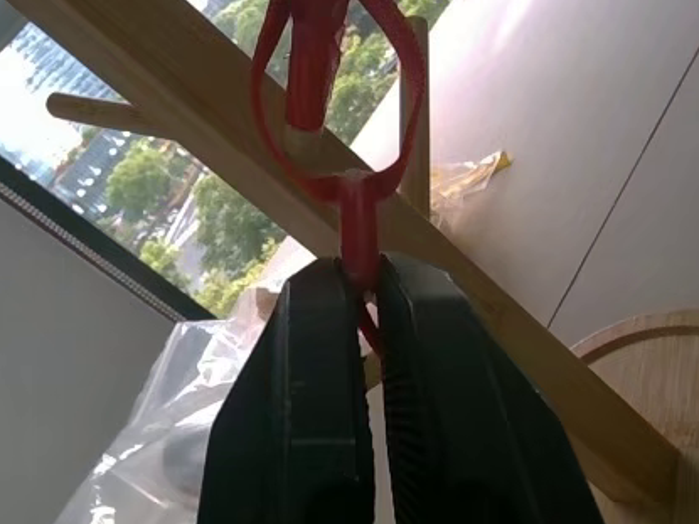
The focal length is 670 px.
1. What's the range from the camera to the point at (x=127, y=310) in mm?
806
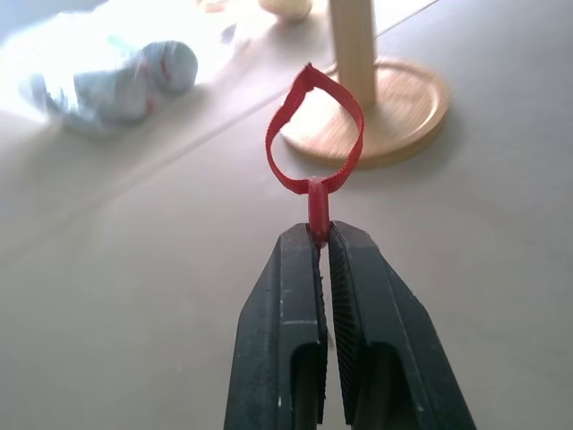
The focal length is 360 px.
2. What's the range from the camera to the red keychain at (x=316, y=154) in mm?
261
